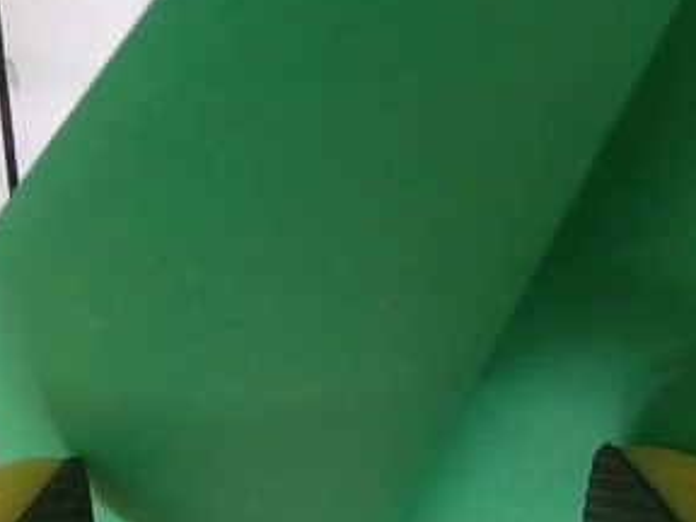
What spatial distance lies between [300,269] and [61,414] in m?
0.03

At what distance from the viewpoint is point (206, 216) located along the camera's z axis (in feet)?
0.25

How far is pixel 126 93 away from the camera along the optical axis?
76mm

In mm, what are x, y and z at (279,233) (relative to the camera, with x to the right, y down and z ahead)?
(-6, -2, 77)

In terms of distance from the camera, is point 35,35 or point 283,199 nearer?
point 283,199

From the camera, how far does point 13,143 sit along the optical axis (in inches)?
6.61

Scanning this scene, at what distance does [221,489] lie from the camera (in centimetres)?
9.2

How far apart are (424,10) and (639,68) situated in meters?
0.02

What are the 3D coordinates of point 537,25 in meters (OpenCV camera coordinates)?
(0.014, -0.017, 0.069)

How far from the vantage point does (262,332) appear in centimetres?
8.2

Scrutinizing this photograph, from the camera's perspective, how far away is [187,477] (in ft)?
0.30

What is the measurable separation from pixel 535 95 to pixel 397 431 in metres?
0.03

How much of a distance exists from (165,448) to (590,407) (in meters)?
0.04

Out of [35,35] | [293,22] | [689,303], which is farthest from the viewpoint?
[35,35]

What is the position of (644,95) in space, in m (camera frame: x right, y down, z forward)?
(0.027, -0.015, 0.087)

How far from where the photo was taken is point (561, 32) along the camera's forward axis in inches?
2.75

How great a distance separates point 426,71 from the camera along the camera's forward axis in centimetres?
7.0

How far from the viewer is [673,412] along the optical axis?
93mm

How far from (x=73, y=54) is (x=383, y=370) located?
0.298 ft

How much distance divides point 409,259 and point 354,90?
0.051 feet

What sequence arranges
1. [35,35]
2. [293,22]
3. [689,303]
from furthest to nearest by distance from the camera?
[35,35] > [689,303] > [293,22]

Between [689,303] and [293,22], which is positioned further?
[689,303]

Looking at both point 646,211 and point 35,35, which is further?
point 35,35
